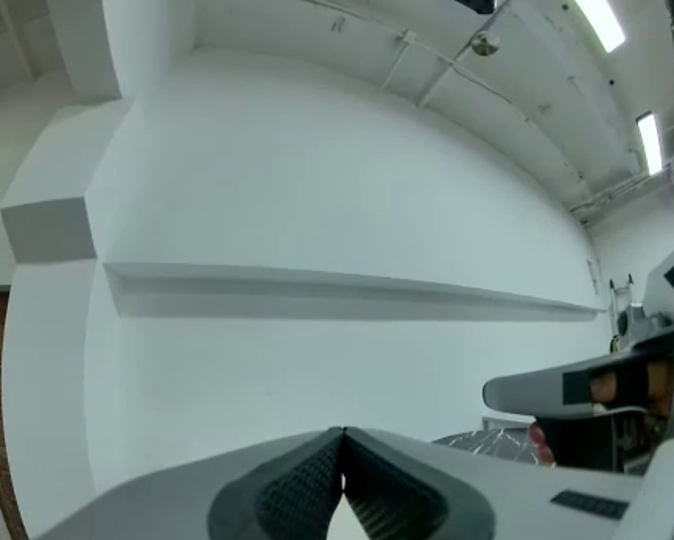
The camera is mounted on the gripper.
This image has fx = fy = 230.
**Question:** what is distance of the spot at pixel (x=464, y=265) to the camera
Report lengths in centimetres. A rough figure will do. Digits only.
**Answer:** 117

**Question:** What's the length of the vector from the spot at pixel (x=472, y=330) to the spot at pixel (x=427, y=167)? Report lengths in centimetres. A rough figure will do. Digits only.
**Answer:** 103

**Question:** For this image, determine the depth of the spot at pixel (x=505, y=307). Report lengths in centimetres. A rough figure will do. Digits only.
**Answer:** 143

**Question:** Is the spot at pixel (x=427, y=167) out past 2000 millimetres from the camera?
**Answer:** No.

